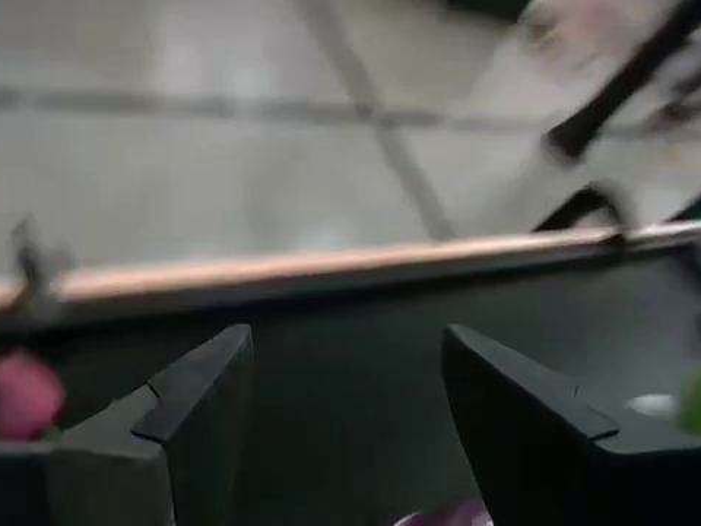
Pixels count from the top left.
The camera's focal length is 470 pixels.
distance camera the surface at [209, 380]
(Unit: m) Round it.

~0.07 meters

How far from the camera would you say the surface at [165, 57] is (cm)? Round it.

~192 centimeters

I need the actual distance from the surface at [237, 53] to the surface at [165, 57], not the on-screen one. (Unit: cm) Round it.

~34 centimeters

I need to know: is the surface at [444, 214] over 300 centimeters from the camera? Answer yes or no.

no

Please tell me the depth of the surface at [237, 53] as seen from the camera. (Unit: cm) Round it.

~212 centimeters

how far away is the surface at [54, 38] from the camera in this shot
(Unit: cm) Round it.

~174 centimeters

